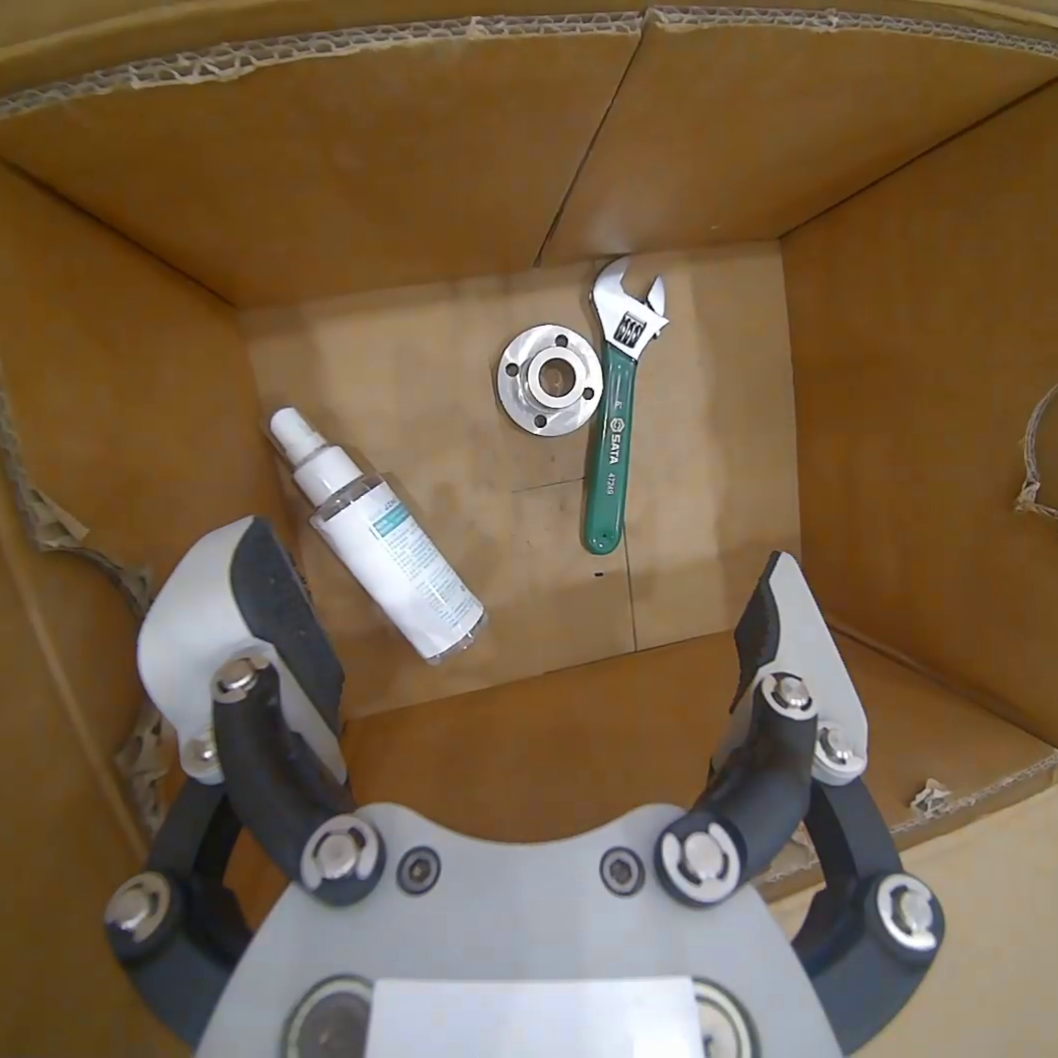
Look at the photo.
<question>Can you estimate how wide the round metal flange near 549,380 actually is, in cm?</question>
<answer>5.1</answer>
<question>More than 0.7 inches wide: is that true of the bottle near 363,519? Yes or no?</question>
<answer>Yes.</answer>
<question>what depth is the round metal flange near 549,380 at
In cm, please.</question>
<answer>22.9</answer>
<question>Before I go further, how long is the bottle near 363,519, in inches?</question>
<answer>5.1</answer>
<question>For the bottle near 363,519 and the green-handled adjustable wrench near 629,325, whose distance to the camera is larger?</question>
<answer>green-handled adjustable wrench</answer>
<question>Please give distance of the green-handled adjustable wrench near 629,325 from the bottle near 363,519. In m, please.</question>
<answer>0.151</answer>
